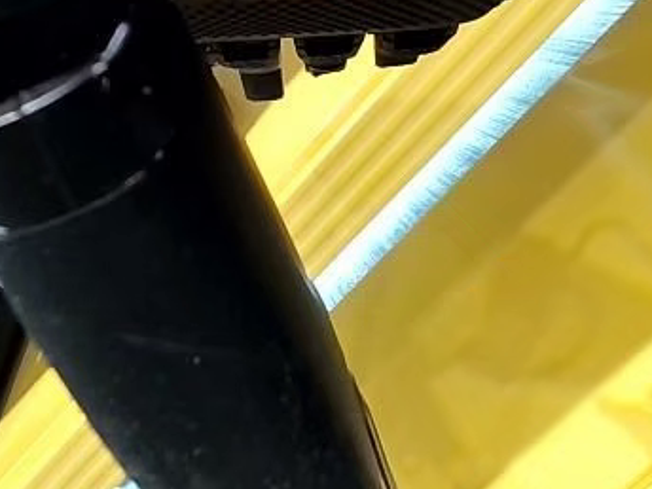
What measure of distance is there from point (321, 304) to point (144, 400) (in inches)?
1.06

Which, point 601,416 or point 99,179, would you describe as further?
point 601,416

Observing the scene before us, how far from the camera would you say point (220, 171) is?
64 millimetres

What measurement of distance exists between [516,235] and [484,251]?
40 mm

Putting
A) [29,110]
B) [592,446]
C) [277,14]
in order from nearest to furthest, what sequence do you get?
[29,110]
[277,14]
[592,446]

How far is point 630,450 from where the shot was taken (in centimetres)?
47.3

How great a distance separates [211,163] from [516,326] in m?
0.582

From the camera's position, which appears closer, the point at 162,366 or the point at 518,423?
the point at 162,366

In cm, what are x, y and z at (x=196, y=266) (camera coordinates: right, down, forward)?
(-1.5, 0.2, 6.4)

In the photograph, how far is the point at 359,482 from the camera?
0.088 meters

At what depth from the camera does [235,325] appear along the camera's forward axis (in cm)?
6.8

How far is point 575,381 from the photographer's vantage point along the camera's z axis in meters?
0.533

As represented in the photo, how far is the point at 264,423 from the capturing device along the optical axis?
0.075 metres

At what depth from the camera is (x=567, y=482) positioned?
0.492 metres

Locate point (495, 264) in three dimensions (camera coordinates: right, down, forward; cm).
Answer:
(18.6, 1.8, 65.8)

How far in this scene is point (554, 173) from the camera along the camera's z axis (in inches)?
26.37

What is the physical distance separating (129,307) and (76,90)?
0.082 ft

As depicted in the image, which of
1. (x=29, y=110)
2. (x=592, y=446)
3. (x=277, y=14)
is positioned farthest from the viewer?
(x=592, y=446)

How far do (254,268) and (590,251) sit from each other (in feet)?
1.919

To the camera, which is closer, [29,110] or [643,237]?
[29,110]

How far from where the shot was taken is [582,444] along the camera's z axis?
1.642 feet

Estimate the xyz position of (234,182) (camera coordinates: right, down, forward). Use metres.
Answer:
(-0.011, -0.007, 0.066)

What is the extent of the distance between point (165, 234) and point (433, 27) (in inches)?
2.04
